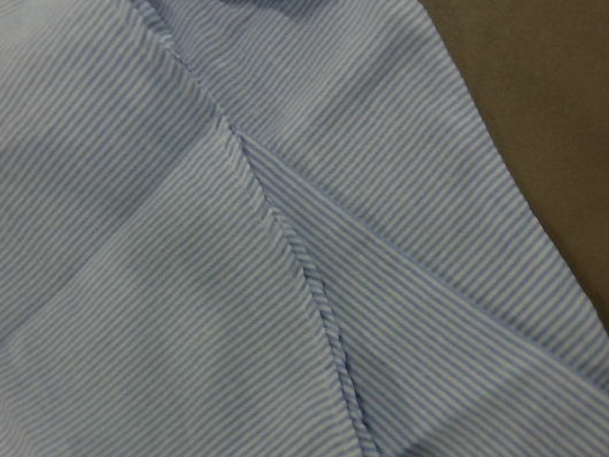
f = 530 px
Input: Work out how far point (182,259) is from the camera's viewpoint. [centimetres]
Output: 17.9
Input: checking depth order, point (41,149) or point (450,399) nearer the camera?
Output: point (450,399)
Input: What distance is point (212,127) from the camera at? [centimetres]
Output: 17.6
